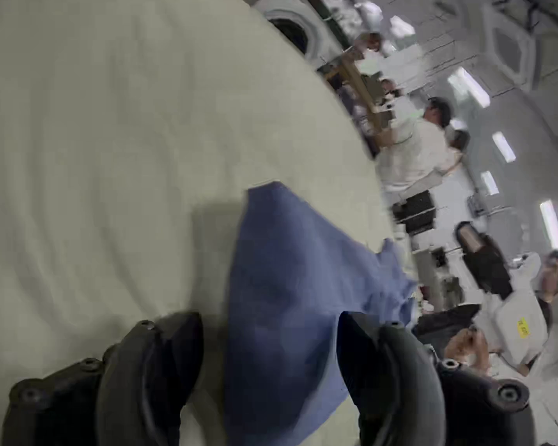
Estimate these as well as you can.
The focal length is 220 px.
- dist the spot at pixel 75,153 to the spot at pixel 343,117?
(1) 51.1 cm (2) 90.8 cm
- (2) 90.8 cm
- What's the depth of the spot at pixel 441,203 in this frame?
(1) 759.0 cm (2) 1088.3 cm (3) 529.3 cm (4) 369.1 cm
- (3) 529.3 cm
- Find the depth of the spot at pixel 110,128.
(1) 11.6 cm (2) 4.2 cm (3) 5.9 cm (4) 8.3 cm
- (4) 8.3 cm
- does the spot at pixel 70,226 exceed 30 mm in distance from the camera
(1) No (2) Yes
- (2) Yes
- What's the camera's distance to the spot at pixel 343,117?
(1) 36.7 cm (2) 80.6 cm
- (2) 80.6 cm
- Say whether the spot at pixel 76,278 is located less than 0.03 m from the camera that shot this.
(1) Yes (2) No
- (2) No
